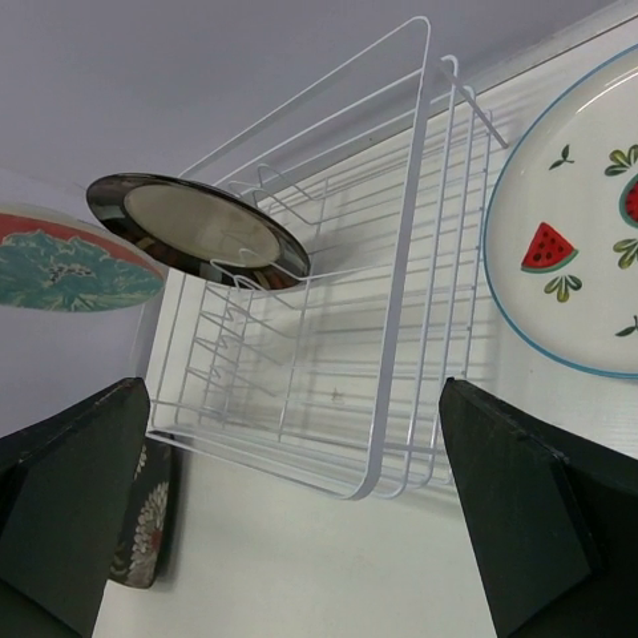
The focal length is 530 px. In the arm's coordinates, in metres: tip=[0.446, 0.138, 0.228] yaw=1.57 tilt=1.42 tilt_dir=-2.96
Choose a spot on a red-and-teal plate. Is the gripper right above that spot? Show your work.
Red-and-teal plate: at (29, 259)
Where the gripper would land: (624, 480)
Error right in the picture: about -0.271 m
Error up in the picture: about 0.170 m
Picture right, in the arm's axes = (cos(yaw), sin(yaw)) = (cos(1.57), sin(1.57)) = (0.001, 1.000)
Picture up, in the arm's axes = (-sin(yaw), cos(yaw)) = (-1.000, 0.001)
Move = error right * picture right + error up * picture up = -0.271 * (0.001, 1.000) + 0.170 * (-1.000, 0.001) = (-0.170, -0.271) m
New position = tip + move = (0.446, 0.138) + (-0.170, -0.271) = (0.276, -0.133) m
Distance to move = sqrt((-0.170)^2 + (-0.271)^2) = 0.320 m
Lined up (within 0.02 m)? 0.320 >= 0.02, so no
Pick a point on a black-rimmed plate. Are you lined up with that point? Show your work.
Black-rimmed plate: at (196, 229)
Where the gripper would land: (624, 480)
Error right in the picture: about -0.277 m
Error up in the picture: about 0.265 m
Picture right, in the arm's axes = (cos(yaw), sin(yaw)) = (cos(1.57), sin(1.57)) = (0.001, 1.000)
Picture up, in the arm's axes = (-sin(yaw), cos(yaw)) = (-1.000, 0.001)
Move = error right * picture right + error up * picture up = -0.277 * (0.001, 1.000) + 0.265 * (-1.000, 0.001) = (-0.265, -0.277) m
New position = tip + move = (0.446, 0.138) + (-0.265, -0.277) = (0.181, -0.139) m
Distance to move = sqrt((-0.265)^2 + (-0.277)^2) = 0.383 m
Lined up (within 0.02 m)? 0.383 >= 0.02, so no
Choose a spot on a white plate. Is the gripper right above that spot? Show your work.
White plate: at (628, 226)
Where the gripper would land: (624, 480)
Error right in the picture: about 0.042 m
Error up in the picture: about 0.137 m
Picture right, in the arm's axes = (cos(yaw), sin(yaw)) = (cos(1.57), sin(1.57)) = (0.001, 1.000)
Picture up, in the arm's axes = (-sin(yaw), cos(yaw)) = (-1.000, 0.001)
Move = error right * picture right + error up * picture up = 0.042 * (0.001, 1.000) + 0.137 * (-1.000, 0.001) = (-0.137, 0.042) m
New position = tip + move = (0.446, 0.138) + (-0.137, 0.042) = (0.309, 0.180) m
Distance to move = sqrt((-0.137)^2 + 0.042^2) = 0.143 m
Lined up (within 0.02 m)? 0.143 >= 0.02, so no
